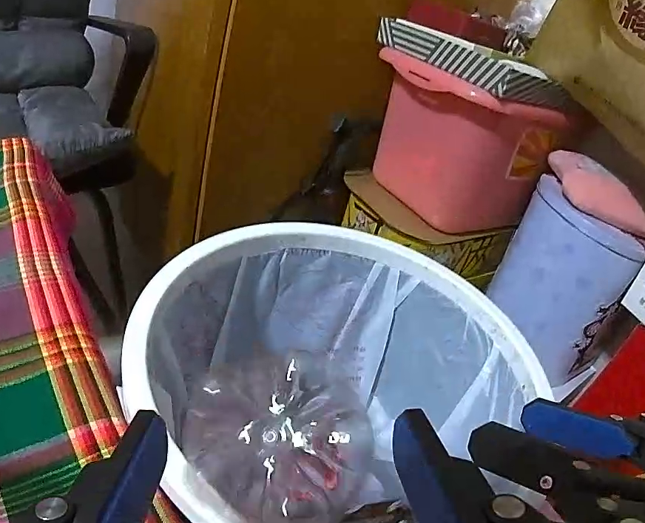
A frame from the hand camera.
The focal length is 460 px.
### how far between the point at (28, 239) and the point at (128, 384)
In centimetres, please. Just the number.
14

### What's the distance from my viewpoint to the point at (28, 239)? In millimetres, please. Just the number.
240

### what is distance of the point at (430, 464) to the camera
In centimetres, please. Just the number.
9

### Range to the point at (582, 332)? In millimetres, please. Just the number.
530

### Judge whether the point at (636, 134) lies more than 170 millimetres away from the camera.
Yes.

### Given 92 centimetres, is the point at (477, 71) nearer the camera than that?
Yes.

